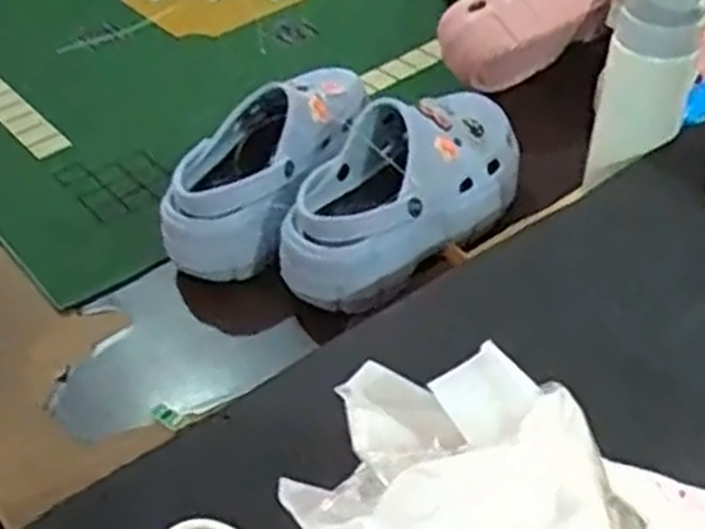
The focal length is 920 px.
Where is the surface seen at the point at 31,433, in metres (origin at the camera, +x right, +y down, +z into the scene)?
(-0.236, 0.124, 0.671)

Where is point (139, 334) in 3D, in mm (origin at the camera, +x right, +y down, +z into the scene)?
(-167, 55, 718)

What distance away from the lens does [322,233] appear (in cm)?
69.9

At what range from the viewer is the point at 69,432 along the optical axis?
66.7 cm

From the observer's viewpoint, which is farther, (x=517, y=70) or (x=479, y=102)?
(x=517, y=70)

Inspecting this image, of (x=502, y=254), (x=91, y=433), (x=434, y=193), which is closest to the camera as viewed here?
(x=502, y=254)

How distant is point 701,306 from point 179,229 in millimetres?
407

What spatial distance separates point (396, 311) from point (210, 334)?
194mm

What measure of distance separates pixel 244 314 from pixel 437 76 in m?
0.397

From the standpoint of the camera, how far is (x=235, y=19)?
1161 millimetres

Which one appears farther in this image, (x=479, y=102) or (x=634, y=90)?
(x=479, y=102)

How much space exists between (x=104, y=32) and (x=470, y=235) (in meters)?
0.585

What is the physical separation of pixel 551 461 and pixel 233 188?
0.435 metres

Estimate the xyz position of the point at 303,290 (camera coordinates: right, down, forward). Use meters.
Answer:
(-0.039, 0.021, 0.732)

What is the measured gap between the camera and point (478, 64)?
902 millimetres

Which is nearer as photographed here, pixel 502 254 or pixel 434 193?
pixel 502 254

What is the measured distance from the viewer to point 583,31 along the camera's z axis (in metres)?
0.978

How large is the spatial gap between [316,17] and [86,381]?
57.9 cm

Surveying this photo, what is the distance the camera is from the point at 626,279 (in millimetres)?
564

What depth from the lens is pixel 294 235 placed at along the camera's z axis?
27.82 inches

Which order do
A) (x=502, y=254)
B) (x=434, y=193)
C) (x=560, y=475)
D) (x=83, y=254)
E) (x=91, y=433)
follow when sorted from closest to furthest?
(x=560, y=475) < (x=502, y=254) < (x=91, y=433) < (x=434, y=193) < (x=83, y=254)

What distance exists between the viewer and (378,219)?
27.74 inches

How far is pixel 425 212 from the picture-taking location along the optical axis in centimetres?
72.9
